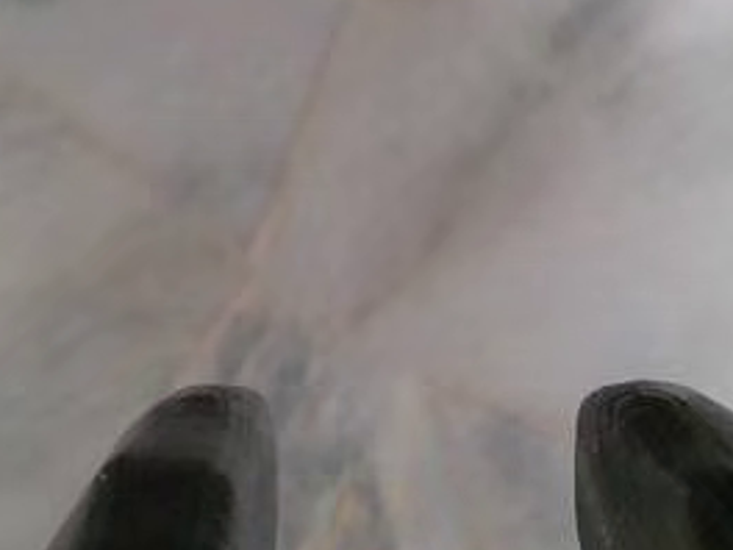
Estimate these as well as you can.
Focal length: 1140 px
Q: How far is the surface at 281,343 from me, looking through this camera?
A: 653 mm
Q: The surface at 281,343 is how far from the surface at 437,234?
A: 112 mm
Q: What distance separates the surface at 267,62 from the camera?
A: 689 mm
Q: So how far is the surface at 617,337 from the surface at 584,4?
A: 206 mm
